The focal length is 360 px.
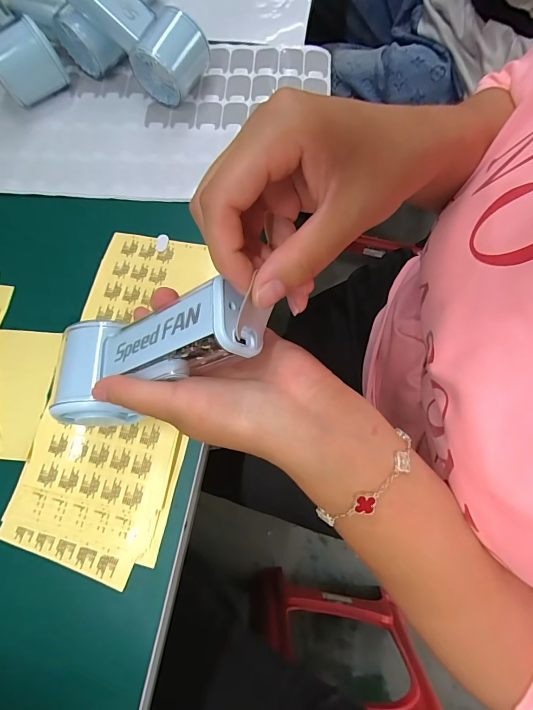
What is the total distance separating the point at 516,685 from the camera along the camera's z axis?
0.644 feet

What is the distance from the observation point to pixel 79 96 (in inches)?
14.70

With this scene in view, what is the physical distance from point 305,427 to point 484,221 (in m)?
0.145

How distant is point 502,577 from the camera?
197 mm

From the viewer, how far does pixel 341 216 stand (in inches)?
5.95

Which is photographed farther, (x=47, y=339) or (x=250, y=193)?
(x=47, y=339)

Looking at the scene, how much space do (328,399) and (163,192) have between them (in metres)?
0.271

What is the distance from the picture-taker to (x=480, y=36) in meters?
0.504

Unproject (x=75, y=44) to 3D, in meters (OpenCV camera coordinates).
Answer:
(-0.188, -0.306, 0.344)

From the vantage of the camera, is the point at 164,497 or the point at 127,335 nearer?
the point at 127,335

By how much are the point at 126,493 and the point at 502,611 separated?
0.782 ft

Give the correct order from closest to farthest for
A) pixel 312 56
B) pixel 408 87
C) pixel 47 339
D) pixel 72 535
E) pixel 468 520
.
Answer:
pixel 468 520
pixel 72 535
pixel 47 339
pixel 312 56
pixel 408 87

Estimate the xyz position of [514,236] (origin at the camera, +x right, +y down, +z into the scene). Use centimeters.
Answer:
(12.2, -5.9, 17.9)

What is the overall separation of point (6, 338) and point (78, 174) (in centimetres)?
17.0

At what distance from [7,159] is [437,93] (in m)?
0.601

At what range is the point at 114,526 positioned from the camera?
10.58 inches

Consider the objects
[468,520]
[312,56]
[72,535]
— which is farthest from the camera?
[312,56]

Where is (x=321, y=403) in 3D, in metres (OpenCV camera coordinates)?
(0.025, 0.022, 0.171)

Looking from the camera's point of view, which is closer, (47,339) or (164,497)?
(164,497)

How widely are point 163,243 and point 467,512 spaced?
0.298 metres

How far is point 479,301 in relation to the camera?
0.640 ft

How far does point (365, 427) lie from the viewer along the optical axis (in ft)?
0.579

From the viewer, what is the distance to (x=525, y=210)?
0.175 m
